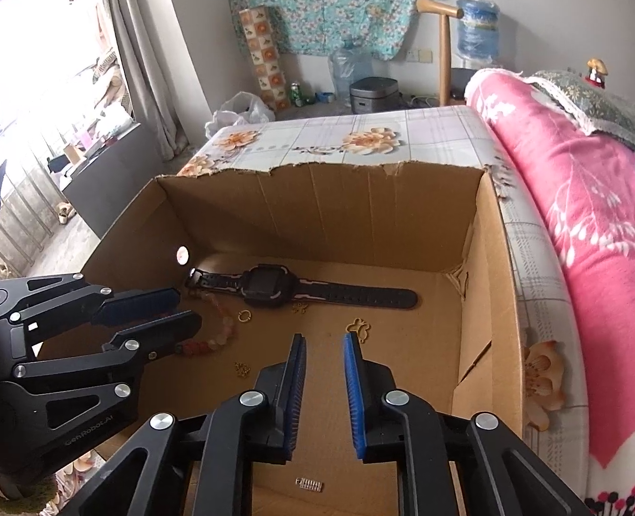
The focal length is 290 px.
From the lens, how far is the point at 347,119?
1.733 ft

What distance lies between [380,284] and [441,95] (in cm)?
78.2

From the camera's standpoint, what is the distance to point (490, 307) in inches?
5.22

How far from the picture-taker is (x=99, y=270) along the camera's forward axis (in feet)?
0.662

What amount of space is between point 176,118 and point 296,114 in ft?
2.671

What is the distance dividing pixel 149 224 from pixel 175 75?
1707 millimetres

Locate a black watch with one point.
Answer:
[272, 288]

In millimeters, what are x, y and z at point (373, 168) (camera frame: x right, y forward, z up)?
(39, 193, 63)

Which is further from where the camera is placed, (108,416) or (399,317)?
(399,317)

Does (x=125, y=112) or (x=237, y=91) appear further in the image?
(x=237, y=91)

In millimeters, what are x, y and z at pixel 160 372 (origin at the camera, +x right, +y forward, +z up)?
(-155, 236, -109)

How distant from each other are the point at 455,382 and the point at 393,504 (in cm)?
10.2

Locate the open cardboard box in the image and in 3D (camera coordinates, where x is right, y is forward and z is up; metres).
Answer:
[319,208], at (0.001, 0.233, 0.040)

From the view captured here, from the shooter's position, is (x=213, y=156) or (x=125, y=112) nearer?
(x=213, y=156)

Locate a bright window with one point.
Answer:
(12, 81)

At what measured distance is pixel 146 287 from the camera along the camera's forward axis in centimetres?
25.8

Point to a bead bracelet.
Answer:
(228, 330)

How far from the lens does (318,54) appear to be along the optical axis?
1628 mm

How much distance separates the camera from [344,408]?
0.628ft

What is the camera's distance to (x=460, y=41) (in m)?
1.190

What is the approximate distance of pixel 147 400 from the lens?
21.8 cm

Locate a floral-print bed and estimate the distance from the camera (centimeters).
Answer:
(366, 128), 48.4 centimeters
